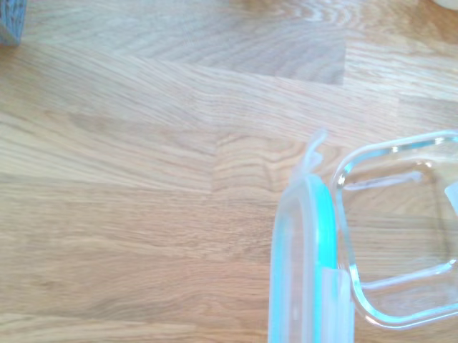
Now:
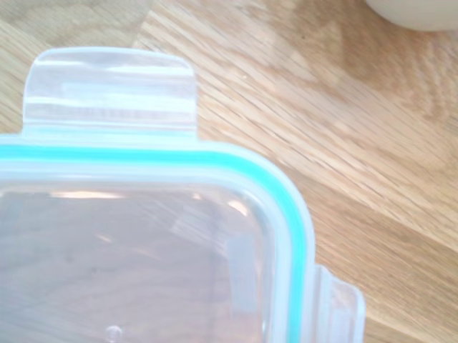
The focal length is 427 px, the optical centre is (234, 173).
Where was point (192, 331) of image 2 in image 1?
[430, 204]
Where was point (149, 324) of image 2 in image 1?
[406, 207]
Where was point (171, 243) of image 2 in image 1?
[398, 160]
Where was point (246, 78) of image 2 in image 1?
[401, 62]
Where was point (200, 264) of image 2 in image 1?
[417, 166]
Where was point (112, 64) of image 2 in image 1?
[339, 79]
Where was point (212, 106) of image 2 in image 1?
[390, 82]
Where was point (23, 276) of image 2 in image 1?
[336, 200]
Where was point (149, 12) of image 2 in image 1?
[346, 49]
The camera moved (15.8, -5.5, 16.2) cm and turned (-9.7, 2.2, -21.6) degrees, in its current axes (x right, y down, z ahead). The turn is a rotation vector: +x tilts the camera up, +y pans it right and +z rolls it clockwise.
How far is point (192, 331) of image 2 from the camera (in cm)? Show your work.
Match in image 1: (430, 204)
Lens distortion: small
With the camera's turn undone = (430, 204) rotated by (9.7, -2.2, 21.6) degrees = (398, 199)
Shift in x = 398 − 192 = 206 px
Pixels from centre = 398 − 234 = 164 px
Depth = (focal length × move right − pixels from centre × move ahead) ÷ shift = (427 × 15.8 − 164 × 16.2) ÷ 206 = (6746.6 − 2656.8) ÷ 206 = 4089.8 ÷ 206 = 19.9 cm
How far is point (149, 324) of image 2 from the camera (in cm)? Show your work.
Match in image 1: (406, 207)
Lens distortion: small
With the camera's turn undone = (406, 207) rotated by (9.7, -2.2, 21.6) degrees = (375, 193)
Shift in x = 375 − 149 = 226 px
Pixels from centre = 375 − 234 = 141 px
Depth = (focal length × move right − pixels from centre × move ahead) ÷ shift = (427 × 15.8 − 141 × 16.2) ÷ 226 = (6746.6 − 2284.2) ÷ 226 = 4462.4 ÷ 226 = 19.7 cm
